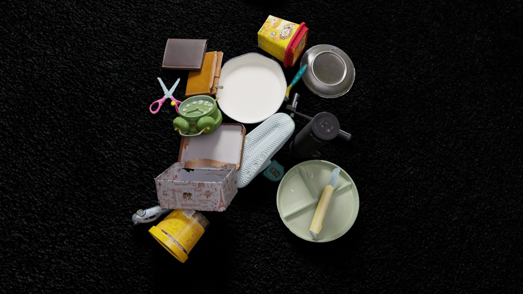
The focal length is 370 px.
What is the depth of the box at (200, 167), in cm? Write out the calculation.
Endpoints: (154, 178), (236, 178)
Actual size ~ 21.3 cm
Size in the image = 236 - 154 = 82 px
Distance = focal length * actual size / size in the image = 370 * 21.3 / 82 = 96.1 cm
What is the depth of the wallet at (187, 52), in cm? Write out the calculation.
Endpoints: (163, 54), (204, 54)
Actual size ~ 11.7 cm
Size in the image = 204 - 163 = 41 px
Distance = focal length * actual size / size in the image = 370 * 11.7 / 41 = 105.6 cm
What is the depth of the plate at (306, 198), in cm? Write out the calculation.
Endpoints: (276, 201), (359, 201)
Actual size ~ 23.0 cm
Size in the image = 359 - 276 = 83 px
Distance = focal length * actual size / size in the image = 370 * 23.0 / 83 = 102.5 cm
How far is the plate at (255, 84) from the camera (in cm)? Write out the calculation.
Endpoints: (216, 92), (286, 92)
Actual size ~ 19.8 cm
Size in the image = 286 - 216 = 70 px
Distance = focal length * actual size / size in the image = 370 * 19.8 / 70 = 104.7 cm
